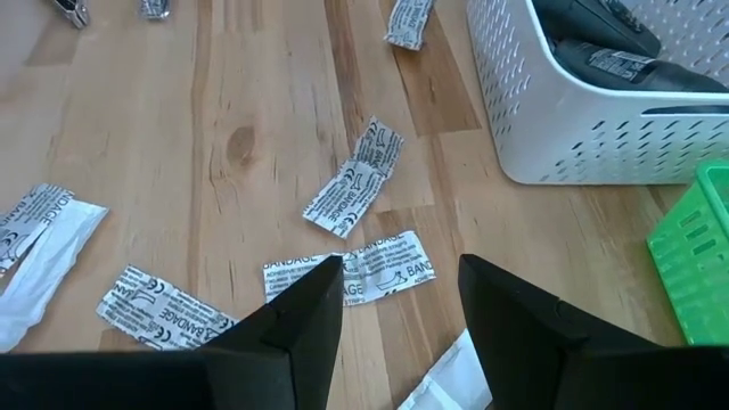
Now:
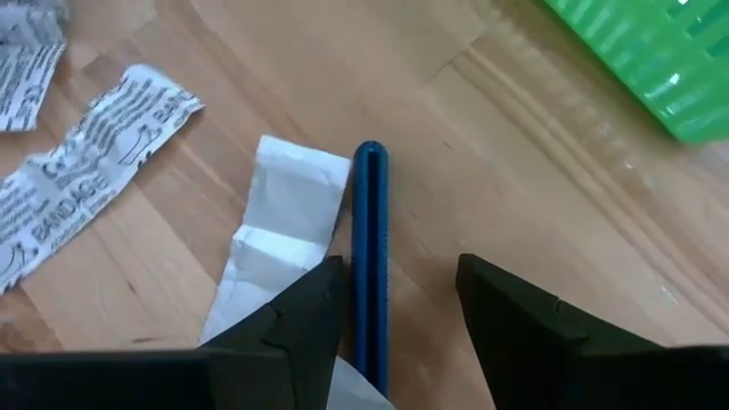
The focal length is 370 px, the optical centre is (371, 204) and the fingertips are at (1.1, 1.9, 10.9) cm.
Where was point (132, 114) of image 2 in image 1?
[396, 260]
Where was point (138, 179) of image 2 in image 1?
[379, 300]
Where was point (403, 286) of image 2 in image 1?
out of view
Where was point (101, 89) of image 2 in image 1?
[386, 235]
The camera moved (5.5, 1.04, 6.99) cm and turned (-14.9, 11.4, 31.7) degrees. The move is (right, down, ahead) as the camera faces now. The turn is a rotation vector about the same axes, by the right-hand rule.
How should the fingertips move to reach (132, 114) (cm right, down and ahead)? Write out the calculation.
In image 1: (396, 260)
Lens distortion: small
With the camera's turn undone = (396, 260) rotated by (14.9, -11.4, -31.7) degrees = (325, 166)
Disparity in x = 325 - 132 = 193 px
Pixels from centre = 325 - 371 = -46 px
Depth = (focal length × move right - pixels from centre × move ahead) / disparity = (370 × 5.5 - (-46) × 6.99) / 193 = (2035 - (-321.54)) / 193 = 2356.54 / 193 = 12.2 cm
Right of the camera = (x - centre x) × depth / focal length = (132 - 371) × 12.2 / 370 = -7.9 cm
Down from the camera = (y - centre y) × depth / focal length = (114 - 204) × 12.2 / 370 = -3.0 cm
From the fingertips = (right, down, depth) - fingertips = (-7.9, -3.0, 12.2) - (1.1, 1.9, 10.9) = (-9.0, -4.9, 1.3) cm
Between the fingers? no
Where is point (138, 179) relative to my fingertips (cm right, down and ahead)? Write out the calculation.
In image 1: (379, 300)
Lens distortion: small
With the camera's turn undone = (379, 300) rotated by (14.9, -11.4, -31.7) degrees = (332, 208)
Disparity in x = 332 - 138 = 194 px
Pixels from centre = 332 - 371 = -39 px
Depth = (focal length × move right - pixels from centre × move ahead) / disparity = (370 × 5.5 - (-39) × 6.99) / 194 = (2035 - (-272.61)) / 194 = 2307.61 / 194 = 11.9 cm
Right of the camera = (x - centre x) × depth / focal length = (138 - 371) × 11.9 / 370 = -7.5 cm
Down from the camera = (y - centre y) × depth / focal length = (179 - 204) × 11.9 / 370 = -0.8 cm
From the fingertips = (right, down, depth) - fingertips = (-7.5, -0.8, 11.9) - (1.1, 1.9, 10.9) = (-8.6, -2.7, 1.0) cm
Between the fingers? no
